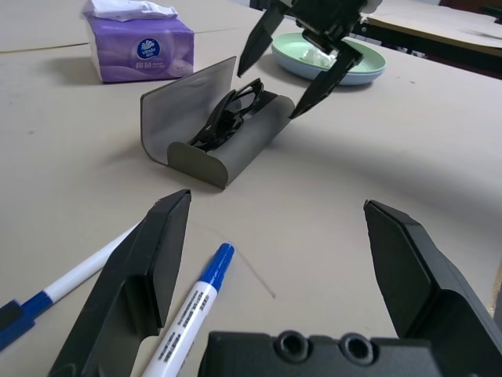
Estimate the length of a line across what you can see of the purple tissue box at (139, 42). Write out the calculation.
Real size ≈ 7.5 cm
Opposite edges: (139, 80), (140, 19)
Size in pixels = sqrt((140 - 139)^2 + (80 - 19)^2) = 61 px
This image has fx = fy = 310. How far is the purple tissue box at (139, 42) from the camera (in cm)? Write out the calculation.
Distance from the camera = focal length * real size / size in pixels = 310 * 7.5 / 61 = 38.1 cm
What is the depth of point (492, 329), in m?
0.068
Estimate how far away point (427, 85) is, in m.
0.549
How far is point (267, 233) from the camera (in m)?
0.231
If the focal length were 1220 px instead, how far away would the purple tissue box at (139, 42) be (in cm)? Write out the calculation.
Distance from the camera = focal length * real size / size in pixels = 1220 * 7.5 / 61 = 150.0 cm
